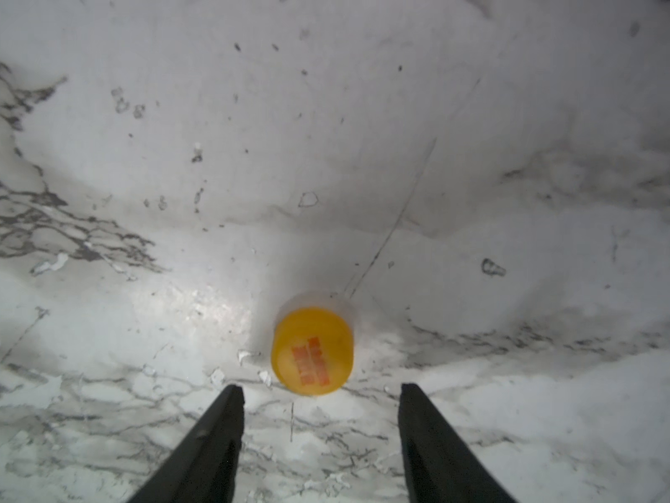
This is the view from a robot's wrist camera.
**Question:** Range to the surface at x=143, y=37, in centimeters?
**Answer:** 7.5 centimeters

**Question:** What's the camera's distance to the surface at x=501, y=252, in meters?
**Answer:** 0.096 meters

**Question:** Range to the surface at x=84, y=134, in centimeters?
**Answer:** 8.3 centimeters

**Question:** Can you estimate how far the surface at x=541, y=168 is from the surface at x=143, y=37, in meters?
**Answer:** 0.122 meters

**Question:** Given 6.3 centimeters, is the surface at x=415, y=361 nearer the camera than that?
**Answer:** No

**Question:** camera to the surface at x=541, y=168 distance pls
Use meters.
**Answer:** 0.088 meters

